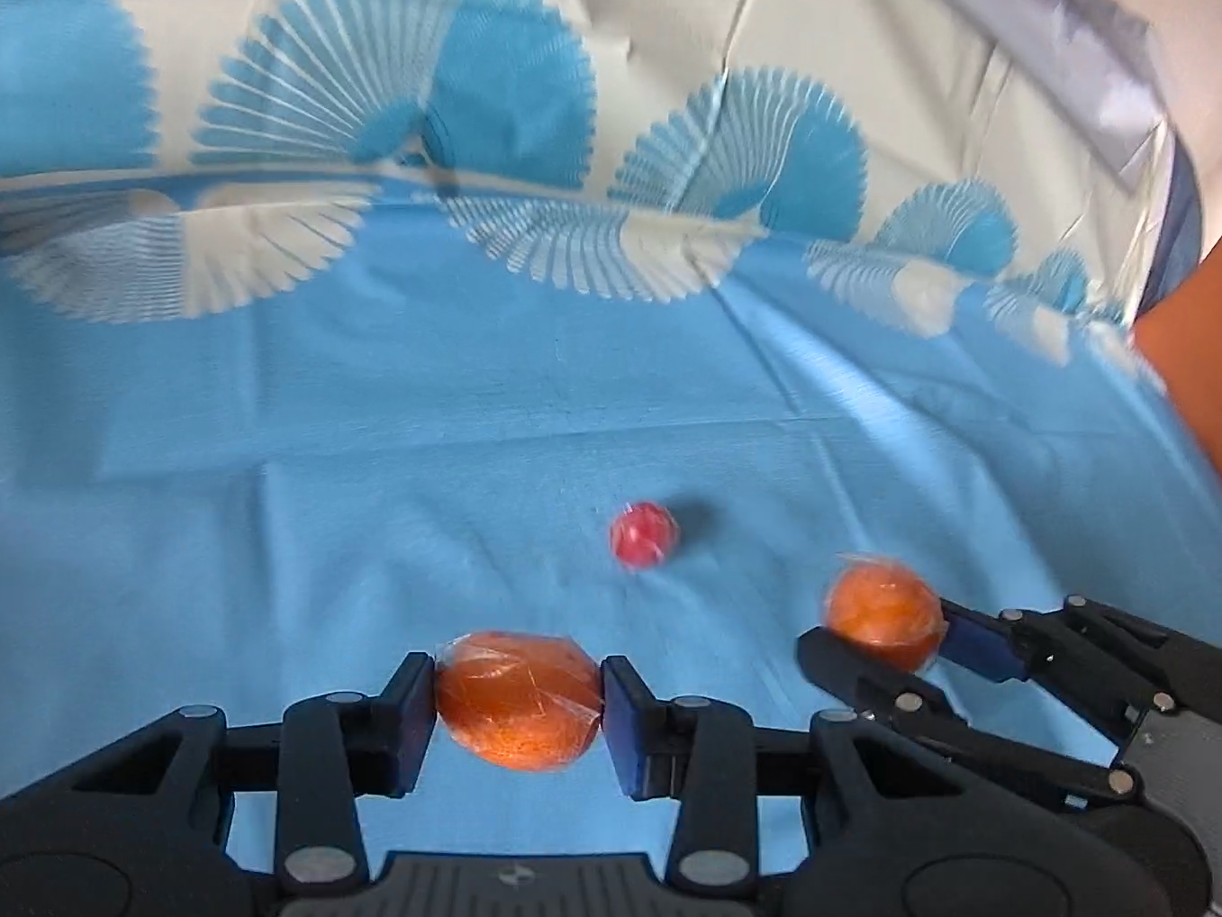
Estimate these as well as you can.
Of the two upright gridlines in a rule-of-thirds overlay, which one, left or right, is more distant from the blue cloth seen at [271, 538]?
A) right
B) left
-> A) right
Sliding a ruler held flat across the picture from its top edge downward, which of the small red fruit seen at [642, 533] or the plastic-wrapped orange fruit seen at [519, 709] does the ruler reach first?
A) the plastic-wrapped orange fruit
B) the small red fruit
-> B) the small red fruit
If the gripper is at the image centre, which way, right or left, must it move in the image to reach the blue cloth seen at [271, 538]?
A) right
B) left
-> B) left
Moving straight at a fixed speed, which of the plastic-wrapped orange fruit seen at [519, 709] or the small red fruit seen at [642, 533] would take the camera fewer seconds to touch?
A) the small red fruit
B) the plastic-wrapped orange fruit
-> B) the plastic-wrapped orange fruit
